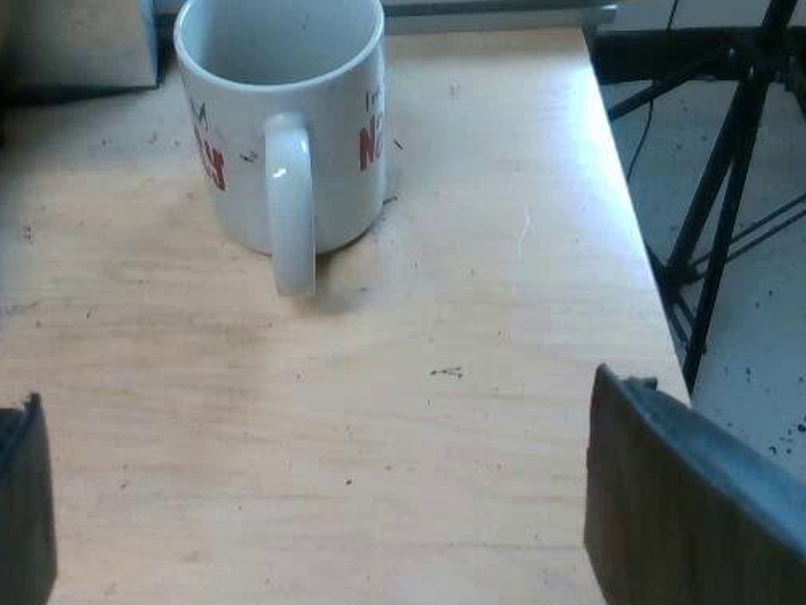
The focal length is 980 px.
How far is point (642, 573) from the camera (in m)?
0.099
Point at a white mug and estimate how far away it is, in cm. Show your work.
Pixel: (280, 132)
Endpoints: (193, 129), (382, 127)
Size in pixels = sqrt((382 - 193)**2 + (129 - 127)**2) = 189 px
True size ~ 7.6 cm
Depth = focal length * true size / size in pixels = 980 * 7.6 / 189 = 39.4 cm
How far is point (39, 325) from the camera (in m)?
0.411
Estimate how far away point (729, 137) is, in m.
1.035
